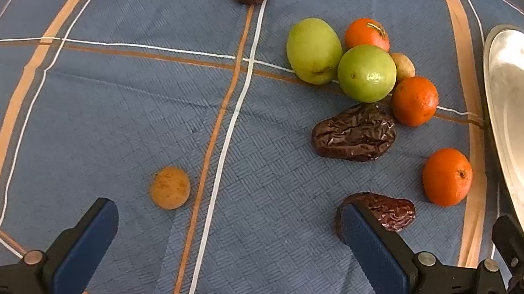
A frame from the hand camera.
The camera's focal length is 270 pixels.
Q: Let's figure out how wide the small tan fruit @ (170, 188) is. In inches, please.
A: 0.9 inches.
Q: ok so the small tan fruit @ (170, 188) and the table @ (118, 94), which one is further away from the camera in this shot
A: The table.
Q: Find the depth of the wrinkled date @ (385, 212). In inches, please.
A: 4.9 inches.
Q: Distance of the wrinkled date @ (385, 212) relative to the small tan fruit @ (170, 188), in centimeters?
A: 12.3 centimeters.
